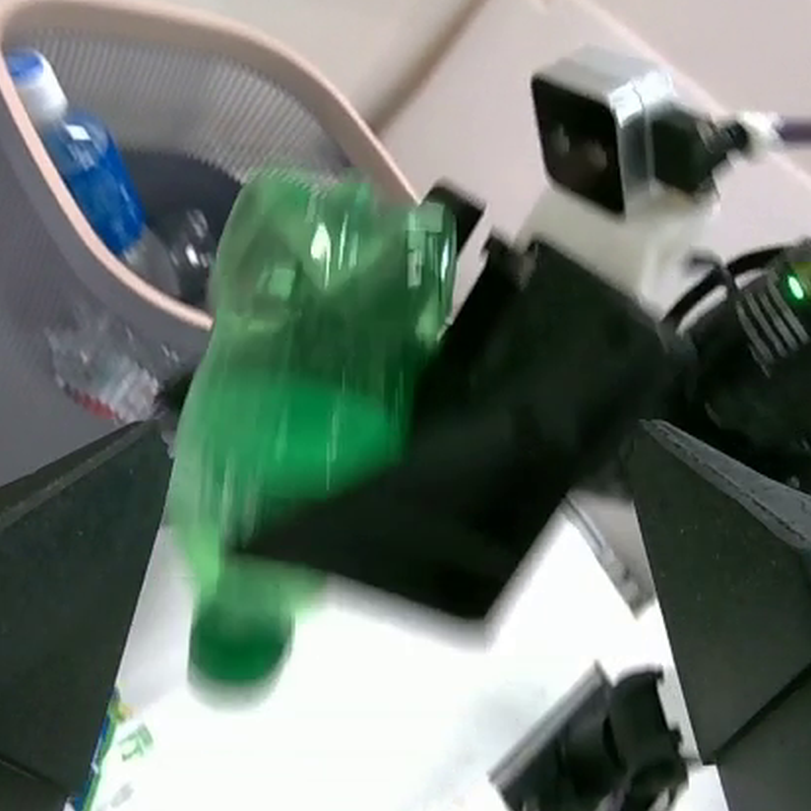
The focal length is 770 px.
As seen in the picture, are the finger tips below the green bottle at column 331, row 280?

yes

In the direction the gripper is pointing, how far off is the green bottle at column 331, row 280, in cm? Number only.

5.3

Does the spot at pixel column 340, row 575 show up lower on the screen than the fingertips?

yes

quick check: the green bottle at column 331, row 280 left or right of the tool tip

left

